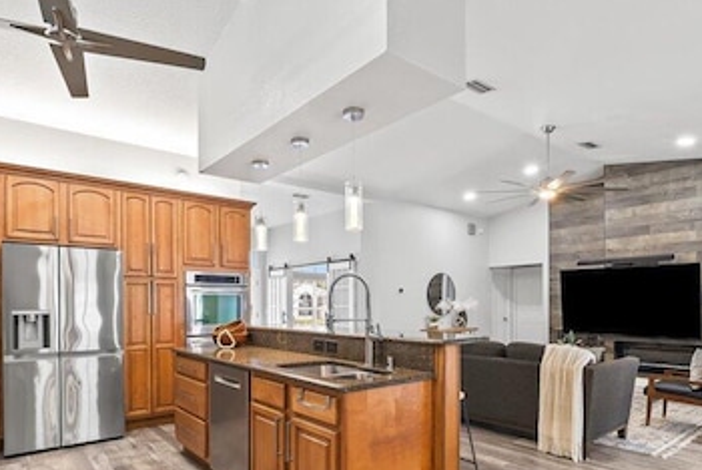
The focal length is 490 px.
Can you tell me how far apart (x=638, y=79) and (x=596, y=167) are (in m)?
3.56

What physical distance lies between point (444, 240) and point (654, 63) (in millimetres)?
5293

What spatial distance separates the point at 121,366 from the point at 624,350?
707 cm

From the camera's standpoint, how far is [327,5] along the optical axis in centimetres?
280

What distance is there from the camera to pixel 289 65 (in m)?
3.07

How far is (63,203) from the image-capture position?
461 centimetres

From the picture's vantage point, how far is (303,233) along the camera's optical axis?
3662 mm

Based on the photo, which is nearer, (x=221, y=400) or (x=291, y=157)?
(x=221, y=400)

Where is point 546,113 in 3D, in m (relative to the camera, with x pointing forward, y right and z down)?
(5.55, 2.09, -1.23)

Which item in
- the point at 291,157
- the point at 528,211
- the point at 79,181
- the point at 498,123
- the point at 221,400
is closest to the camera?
the point at 221,400

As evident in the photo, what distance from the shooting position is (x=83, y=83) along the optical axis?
2835 millimetres

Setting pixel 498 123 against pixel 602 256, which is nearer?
pixel 498 123

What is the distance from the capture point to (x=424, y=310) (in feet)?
29.2

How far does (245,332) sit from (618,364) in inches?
133

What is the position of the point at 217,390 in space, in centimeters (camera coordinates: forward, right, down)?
(324, -93, 110)

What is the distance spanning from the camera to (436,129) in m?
6.27

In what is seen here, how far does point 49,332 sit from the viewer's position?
13.4 feet

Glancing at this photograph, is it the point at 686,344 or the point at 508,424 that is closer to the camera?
the point at 508,424

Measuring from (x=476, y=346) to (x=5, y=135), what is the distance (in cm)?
529

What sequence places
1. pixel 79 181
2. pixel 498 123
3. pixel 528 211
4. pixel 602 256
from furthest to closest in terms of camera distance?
pixel 528 211 > pixel 602 256 > pixel 498 123 > pixel 79 181

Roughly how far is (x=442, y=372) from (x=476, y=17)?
259 centimetres

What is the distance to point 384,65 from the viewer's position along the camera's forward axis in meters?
2.52

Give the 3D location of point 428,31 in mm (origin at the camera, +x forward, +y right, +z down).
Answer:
(2657, 384, -988)
